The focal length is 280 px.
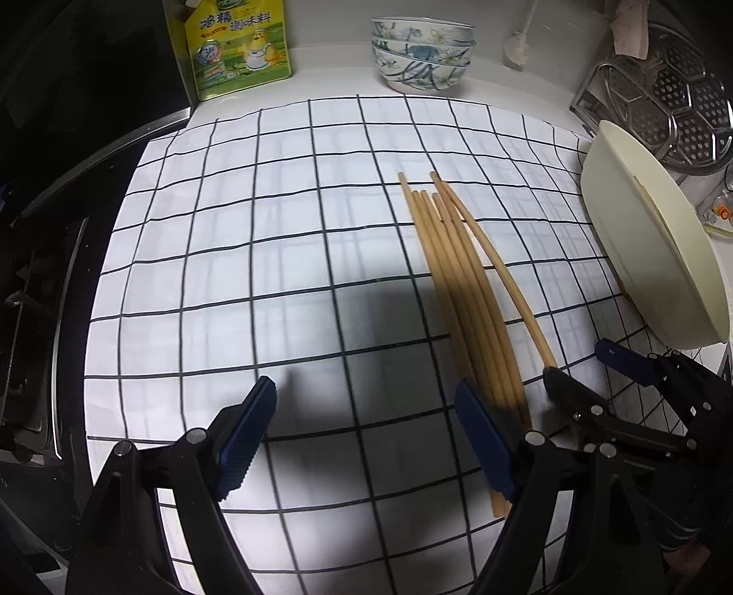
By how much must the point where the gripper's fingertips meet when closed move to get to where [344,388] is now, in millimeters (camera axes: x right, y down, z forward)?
(-11, 7, 8)

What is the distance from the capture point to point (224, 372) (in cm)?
13.5

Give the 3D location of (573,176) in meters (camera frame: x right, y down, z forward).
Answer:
(0.247, -0.156, 0.238)

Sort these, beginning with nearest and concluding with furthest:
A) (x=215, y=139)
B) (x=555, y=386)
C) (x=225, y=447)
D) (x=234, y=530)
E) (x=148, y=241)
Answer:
(x=225, y=447)
(x=234, y=530)
(x=555, y=386)
(x=148, y=241)
(x=215, y=139)

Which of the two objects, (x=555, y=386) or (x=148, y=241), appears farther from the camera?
(x=148, y=241)

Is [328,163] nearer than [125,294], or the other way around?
[125,294]

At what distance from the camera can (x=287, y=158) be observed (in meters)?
0.20

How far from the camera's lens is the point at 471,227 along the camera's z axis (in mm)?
183

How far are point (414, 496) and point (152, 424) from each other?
15.2 cm

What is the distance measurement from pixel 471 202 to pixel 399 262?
0.08 m

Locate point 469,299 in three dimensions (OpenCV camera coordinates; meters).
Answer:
(0.063, -0.005, 0.161)

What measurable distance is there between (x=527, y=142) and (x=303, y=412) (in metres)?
0.34

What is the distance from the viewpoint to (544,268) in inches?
7.02

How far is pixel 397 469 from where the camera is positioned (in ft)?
0.41

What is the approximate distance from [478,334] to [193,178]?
24.3 centimetres

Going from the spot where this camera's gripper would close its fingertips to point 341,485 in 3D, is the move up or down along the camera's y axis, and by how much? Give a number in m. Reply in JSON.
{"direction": "down", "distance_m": 0.055}

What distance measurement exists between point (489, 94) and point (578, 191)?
0.21 m

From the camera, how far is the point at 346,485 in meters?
0.12

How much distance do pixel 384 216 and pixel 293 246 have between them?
0.207 feet

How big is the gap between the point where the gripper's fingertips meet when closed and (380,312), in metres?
0.04

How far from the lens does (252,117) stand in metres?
0.20

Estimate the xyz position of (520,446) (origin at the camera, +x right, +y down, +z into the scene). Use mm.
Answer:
(47, 43, 69)

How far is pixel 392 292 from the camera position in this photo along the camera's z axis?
0.16m

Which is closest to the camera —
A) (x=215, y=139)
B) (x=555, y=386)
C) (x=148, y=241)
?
(x=555, y=386)

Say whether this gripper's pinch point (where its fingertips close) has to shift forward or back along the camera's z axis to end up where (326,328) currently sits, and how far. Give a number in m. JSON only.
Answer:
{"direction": "forward", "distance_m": 0.020}

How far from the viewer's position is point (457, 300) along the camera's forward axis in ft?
0.53

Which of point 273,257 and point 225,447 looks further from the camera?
point 273,257
